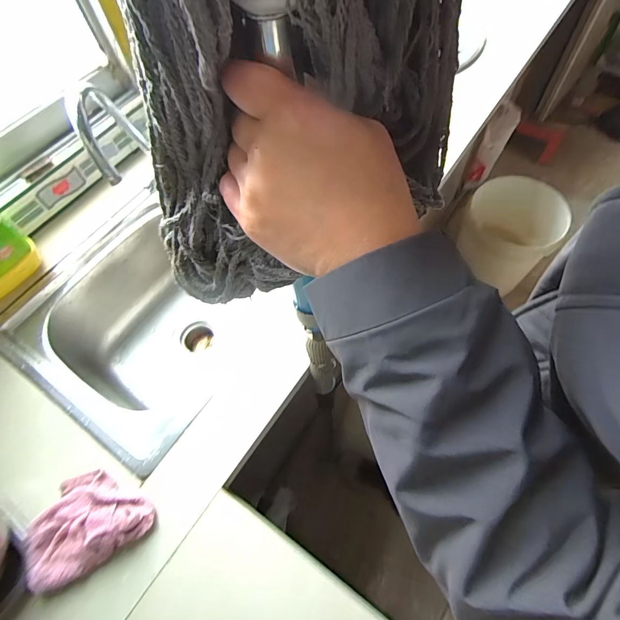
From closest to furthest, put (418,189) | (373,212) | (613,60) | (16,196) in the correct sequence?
(373,212) < (418,189) < (16,196) < (613,60)

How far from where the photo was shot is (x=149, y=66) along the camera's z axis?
17.2 cm

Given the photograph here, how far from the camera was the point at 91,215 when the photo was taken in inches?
27.80

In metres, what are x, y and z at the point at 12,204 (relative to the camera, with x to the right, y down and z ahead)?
(-0.513, -0.181, 0.633)

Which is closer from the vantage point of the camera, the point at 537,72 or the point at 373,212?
the point at 373,212

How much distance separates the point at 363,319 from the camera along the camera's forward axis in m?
0.183

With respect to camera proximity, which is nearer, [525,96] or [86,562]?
[86,562]

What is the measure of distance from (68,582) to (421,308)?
0.528 metres

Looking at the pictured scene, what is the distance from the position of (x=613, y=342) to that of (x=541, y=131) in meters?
1.975

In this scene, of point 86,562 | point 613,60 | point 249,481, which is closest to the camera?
point 86,562

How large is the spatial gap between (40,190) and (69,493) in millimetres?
518

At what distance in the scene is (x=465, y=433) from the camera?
0.170 metres

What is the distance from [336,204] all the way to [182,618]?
535mm

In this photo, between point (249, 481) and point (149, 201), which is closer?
point (149, 201)

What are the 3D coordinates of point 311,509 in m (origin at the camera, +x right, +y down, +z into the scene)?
(0.005, 0.558, 1.026)

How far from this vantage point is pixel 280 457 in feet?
3.630

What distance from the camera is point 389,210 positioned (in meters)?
0.181

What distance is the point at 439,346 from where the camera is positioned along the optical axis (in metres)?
0.171

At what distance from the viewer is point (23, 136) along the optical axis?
2.173 ft

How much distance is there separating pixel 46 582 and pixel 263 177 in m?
0.533

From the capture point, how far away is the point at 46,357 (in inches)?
23.88

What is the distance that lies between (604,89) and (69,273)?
2.501 meters

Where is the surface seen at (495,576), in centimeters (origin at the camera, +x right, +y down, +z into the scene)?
(8.4, 12.1, 16.7)
